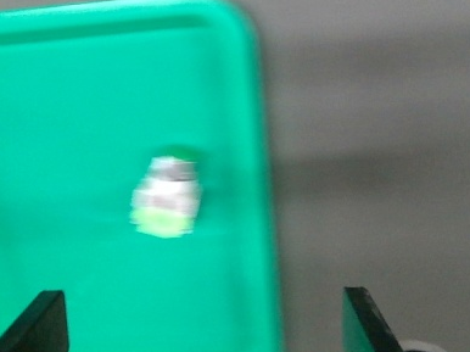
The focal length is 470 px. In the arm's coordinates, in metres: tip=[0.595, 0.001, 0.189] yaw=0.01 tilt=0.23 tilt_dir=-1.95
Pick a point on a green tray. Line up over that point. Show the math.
Green tray: pixel (28, 118)
Going straight down, the gripper lands at: (242, 160)
Offset right in the image: about -0.161 m
Offset up in the image: about 0.023 m
Image right, in the arm's axes = (cos(yaw), sin(yaw)) = (cos(0.01), sin(0.01)) = (1.000, 0.010)
Image up, in the arm's axes = (-sin(yaw), cos(yaw)) = (-0.010, 1.000)
Move = offset right * image right + offset up * image up = -0.161 * (1.000, 0.010) + 0.023 * (-0.010, 1.000) = (-0.161, 0.021) m
Target = tip + move = (0.595, 0.001) + (-0.161, 0.021) = (0.434, 0.022) m
Length of the move = sqrt((-0.161)^2 + 0.021^2) = 0.162 m
Lined up already (within 0.02 m)? 0.162 >= 0.02, so no
